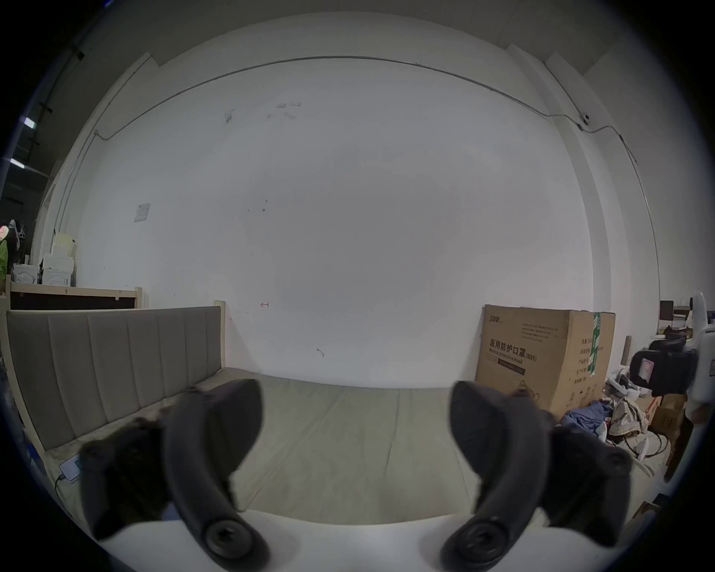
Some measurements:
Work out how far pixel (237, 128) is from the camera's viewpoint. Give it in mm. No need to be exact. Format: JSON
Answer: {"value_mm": 1156}
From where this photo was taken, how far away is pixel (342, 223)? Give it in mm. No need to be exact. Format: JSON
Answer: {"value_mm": 1128}
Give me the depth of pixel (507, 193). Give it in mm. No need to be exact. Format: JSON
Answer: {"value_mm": 1158}
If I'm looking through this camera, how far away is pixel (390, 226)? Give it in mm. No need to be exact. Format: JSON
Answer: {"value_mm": 1130}
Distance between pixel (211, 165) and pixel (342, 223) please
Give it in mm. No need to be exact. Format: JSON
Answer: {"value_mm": 1124}
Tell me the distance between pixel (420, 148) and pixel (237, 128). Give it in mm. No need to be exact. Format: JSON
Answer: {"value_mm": 1382}
